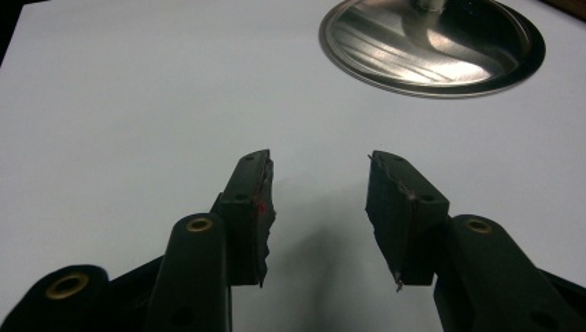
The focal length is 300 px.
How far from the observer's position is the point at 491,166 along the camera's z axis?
13.9cm

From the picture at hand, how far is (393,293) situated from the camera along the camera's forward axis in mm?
108

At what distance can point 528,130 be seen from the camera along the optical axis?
0.15m

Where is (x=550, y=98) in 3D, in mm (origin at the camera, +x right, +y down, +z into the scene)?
(142, -37, 164)

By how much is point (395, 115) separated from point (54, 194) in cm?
18.1

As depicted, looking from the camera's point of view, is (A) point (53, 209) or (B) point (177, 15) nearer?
(A) point (53, 209)

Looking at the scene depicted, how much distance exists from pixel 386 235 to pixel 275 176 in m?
0.07

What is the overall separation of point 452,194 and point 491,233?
0.254 ft

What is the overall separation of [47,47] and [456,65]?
12.00 inches

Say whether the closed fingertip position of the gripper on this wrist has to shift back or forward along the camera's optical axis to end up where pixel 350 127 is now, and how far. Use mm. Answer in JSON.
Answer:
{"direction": "forward", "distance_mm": 50}

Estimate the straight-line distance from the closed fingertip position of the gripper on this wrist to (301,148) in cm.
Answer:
4.5

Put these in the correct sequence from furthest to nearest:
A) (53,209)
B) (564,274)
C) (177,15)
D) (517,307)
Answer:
1. (177,15)
2. (53,209)
3. (564,274)
4. (517,307)

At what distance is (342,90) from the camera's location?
18.2cm

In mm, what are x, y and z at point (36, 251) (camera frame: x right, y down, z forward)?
(-111, 37, 129)

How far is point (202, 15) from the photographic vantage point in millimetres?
256

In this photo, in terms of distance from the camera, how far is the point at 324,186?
5.51 inches

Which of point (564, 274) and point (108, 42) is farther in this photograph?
point (108, 42)

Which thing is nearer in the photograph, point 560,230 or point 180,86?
point 560,230

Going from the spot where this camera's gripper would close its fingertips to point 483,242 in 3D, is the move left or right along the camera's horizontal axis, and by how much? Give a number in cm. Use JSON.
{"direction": "right", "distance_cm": 2.7}

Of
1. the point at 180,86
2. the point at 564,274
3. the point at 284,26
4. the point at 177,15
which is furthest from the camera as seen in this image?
the point at 177,15

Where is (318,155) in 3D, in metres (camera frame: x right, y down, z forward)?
(0.013, -0.005, 0.151)

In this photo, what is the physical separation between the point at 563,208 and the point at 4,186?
26.3 centimetres

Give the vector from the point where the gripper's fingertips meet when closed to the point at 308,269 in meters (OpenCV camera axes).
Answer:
(-0.004, 0.038, 0.005)

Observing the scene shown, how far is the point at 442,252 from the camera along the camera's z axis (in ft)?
0.21

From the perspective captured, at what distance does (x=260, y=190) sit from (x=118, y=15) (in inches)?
11.01

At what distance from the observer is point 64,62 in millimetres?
225

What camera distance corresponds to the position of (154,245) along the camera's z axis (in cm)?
12.7
